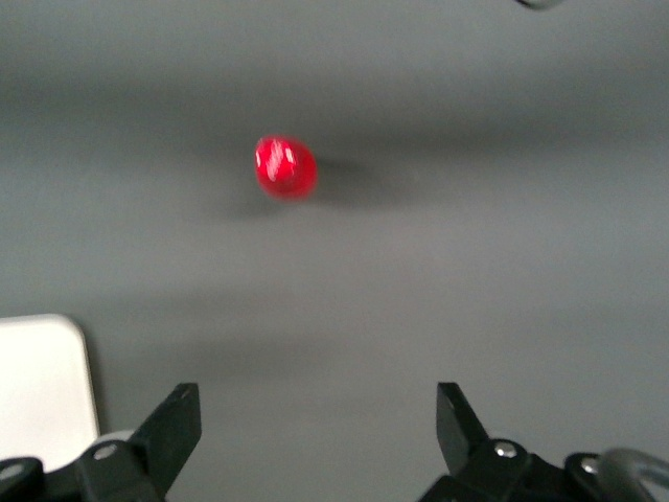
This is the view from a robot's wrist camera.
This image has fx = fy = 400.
I want to know how far the tray at (x=43, y=388) is from the camera. (in mm) Leave out the unit.
=> 443
Which is farther out, the spot at (x=629, y=304) or the coke bottle at (x=285, y=166)?
=> spot at (x=629, y=304)
Tell me if the spot at (x=179, y=418) is beyond 70 mm from the camera.
=> Yep
